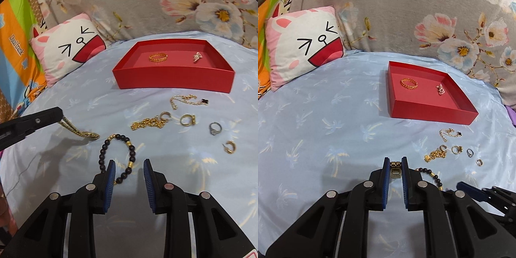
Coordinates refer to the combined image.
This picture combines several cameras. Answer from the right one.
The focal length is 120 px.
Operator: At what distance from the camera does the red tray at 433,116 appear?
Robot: 27.0 centimetres.
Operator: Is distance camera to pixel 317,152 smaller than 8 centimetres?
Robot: No.
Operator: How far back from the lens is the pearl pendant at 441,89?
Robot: 38.4 centimetres.
